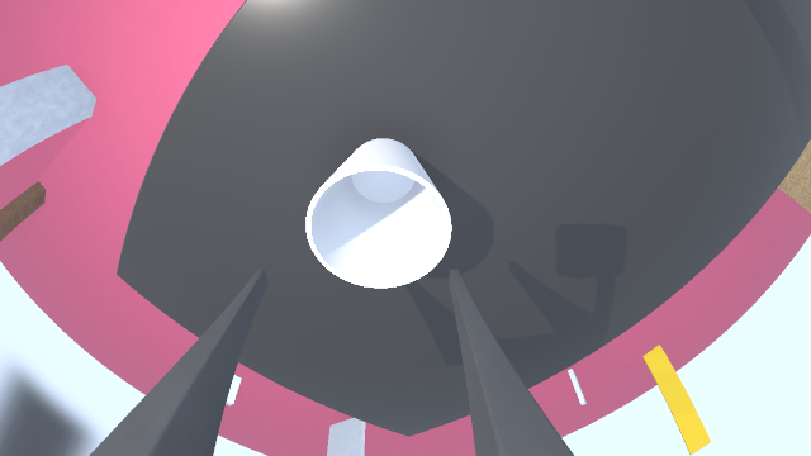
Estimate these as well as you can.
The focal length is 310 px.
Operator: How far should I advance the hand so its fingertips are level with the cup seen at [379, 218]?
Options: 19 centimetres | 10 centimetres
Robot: 10 centimetres
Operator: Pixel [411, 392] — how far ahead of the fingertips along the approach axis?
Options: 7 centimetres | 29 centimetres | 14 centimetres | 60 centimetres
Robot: 14 centimetres
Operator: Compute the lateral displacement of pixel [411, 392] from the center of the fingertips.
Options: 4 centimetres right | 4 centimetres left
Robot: 4 centimetres right
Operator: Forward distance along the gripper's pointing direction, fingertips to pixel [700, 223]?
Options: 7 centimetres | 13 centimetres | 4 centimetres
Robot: 13 centimetres
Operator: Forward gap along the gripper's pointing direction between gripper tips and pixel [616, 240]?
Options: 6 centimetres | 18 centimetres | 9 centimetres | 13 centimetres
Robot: 13 centimetres
